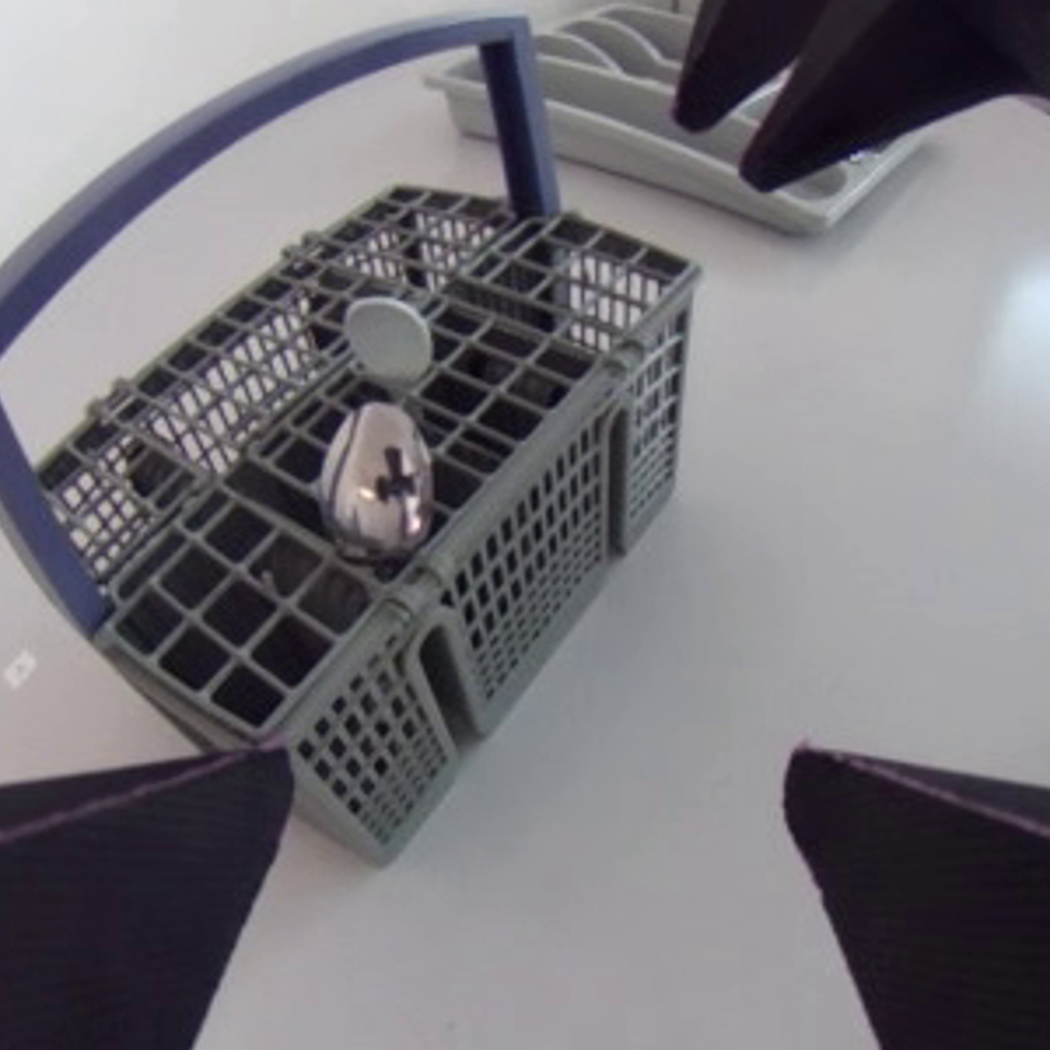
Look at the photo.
Prompt: The polished spoon near x=369, y=470 — depth?
[A] 294 millimetres
[B] 188 millimetres
[C] 120 millimetres
[D] 461 millimetres
Response: [B] 188 millimetres

Prompt: For a two-finger grasp, how wide is the polished spoon near x=369, y=470?
[A] 127 millimetres
[B] 271 millimetres
[C] 59 millimetres
[D] 28 millimetres
Response: [D] 28 millimetres

